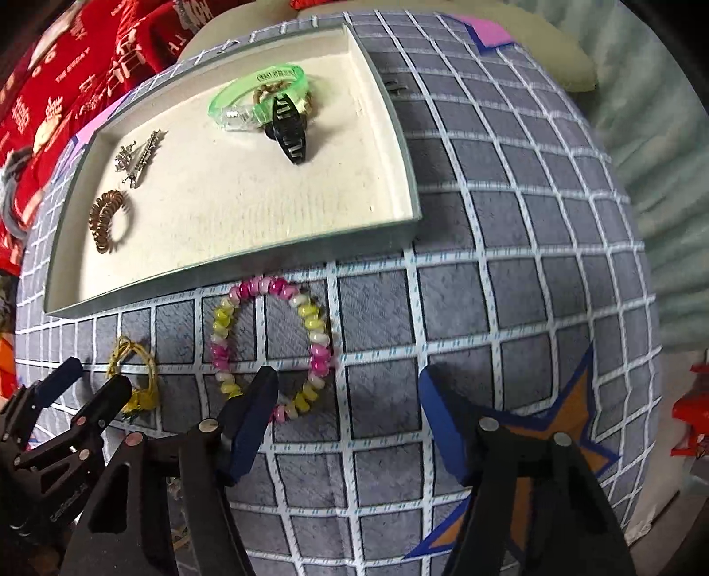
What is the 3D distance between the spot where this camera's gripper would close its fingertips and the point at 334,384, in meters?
0.009

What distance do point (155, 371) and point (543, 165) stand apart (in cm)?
29.1

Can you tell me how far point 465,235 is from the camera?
5.18 inches

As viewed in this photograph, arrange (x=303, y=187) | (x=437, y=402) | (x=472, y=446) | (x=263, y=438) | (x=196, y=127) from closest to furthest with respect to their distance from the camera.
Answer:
(x=472, y=446) < (x=437, y=402) < (x=263, y=438) < (x=303, y=187) < (x=196, y=127)

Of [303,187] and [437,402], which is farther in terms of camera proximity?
[303,187]

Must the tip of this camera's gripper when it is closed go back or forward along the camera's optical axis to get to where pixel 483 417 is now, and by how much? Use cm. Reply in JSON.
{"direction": "back", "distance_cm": 5.2}

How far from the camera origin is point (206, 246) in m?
0.141

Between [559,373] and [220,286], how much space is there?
0.642ft

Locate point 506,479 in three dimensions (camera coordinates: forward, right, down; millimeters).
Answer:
(51, 41, 46)

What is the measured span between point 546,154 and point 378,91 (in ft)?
0.433

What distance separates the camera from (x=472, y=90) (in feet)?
0.504

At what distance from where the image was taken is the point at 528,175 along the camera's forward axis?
0.137 meters

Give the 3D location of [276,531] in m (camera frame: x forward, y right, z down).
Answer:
(0.112, -0.041, 0.132)

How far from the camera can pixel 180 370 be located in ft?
0.434

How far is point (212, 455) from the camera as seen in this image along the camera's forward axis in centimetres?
6.4

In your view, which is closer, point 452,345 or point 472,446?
point 472,446

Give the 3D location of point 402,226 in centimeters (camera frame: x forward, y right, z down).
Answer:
(10.3, 2.1, -3.0)

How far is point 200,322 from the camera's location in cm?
13.6

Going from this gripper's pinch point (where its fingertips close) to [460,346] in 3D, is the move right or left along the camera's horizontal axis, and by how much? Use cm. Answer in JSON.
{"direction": "right", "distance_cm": 5.3}

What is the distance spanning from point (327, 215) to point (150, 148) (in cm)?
18.2

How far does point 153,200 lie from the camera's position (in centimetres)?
15.3

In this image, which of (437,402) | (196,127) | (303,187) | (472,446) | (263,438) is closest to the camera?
(472,446)

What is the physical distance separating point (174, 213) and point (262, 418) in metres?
0.143

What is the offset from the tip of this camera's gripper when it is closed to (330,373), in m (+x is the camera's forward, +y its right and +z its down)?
(-0.004, -0.009, -0.003)

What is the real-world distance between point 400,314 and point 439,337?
2.2 centimetres

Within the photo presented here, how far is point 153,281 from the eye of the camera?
0.109 meters

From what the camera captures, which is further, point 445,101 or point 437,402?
point 445,101
